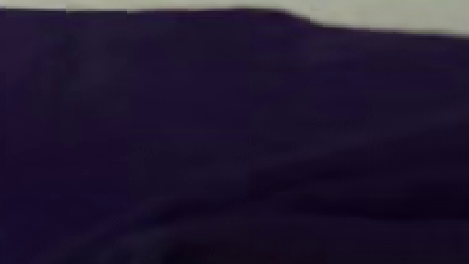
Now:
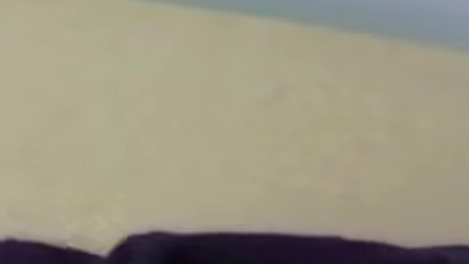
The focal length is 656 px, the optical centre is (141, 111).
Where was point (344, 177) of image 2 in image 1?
out of view
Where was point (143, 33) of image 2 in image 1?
out of view
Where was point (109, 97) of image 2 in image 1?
out of view
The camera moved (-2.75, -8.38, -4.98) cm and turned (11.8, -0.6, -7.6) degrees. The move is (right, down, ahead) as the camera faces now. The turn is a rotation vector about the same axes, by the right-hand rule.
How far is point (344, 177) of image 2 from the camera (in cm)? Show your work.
In image 1: out of view, so can't triangulate
Estimated depth ≈ 37.6 cm
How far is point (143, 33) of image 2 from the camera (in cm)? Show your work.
In image 1: out of view, so can't triangulate
Estimated depth ≈ 45.4 cm
